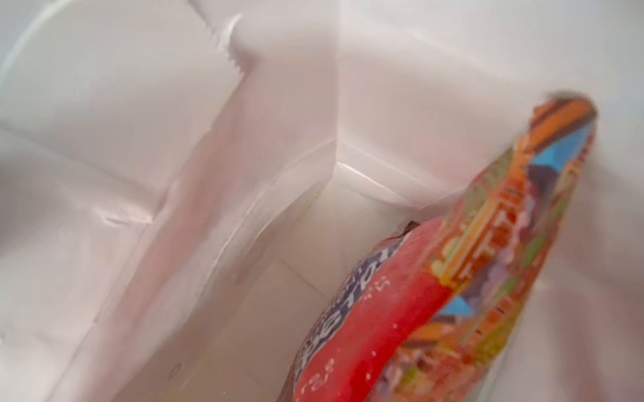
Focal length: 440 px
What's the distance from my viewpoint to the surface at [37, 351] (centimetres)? 8.6 centimetres.
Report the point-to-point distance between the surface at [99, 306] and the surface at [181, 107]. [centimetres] 4.4 centimetres.
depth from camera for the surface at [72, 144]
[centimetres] 7.5 centimetres.
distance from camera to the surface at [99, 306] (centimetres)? 9.3 centimetres.
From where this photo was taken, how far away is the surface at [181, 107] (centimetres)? 9.0 centimetres.
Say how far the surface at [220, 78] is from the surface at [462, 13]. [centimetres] 4.8 centimetres.
